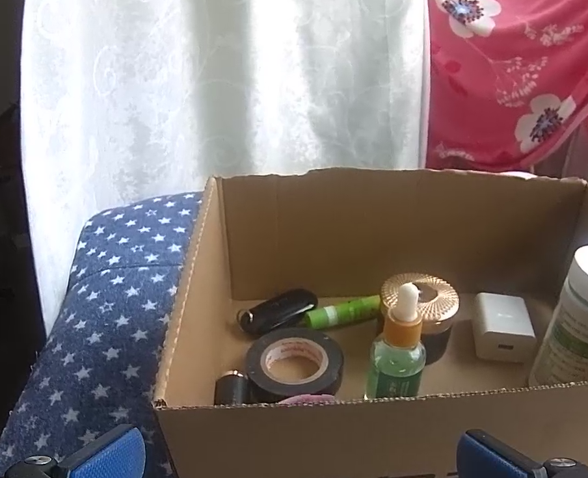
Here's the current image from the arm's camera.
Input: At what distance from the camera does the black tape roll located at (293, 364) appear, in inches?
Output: Its depth is about 12.5 inches.
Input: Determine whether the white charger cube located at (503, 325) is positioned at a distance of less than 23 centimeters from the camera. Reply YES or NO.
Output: NO
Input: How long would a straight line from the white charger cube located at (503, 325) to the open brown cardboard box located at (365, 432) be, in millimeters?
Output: 192 millimeters
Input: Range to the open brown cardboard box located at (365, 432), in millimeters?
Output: Looks like 169 millimeters.
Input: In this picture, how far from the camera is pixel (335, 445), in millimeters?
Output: Close to 174 millimeters.
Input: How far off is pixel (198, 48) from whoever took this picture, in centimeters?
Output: Somewhere near 86.3 centimeters.
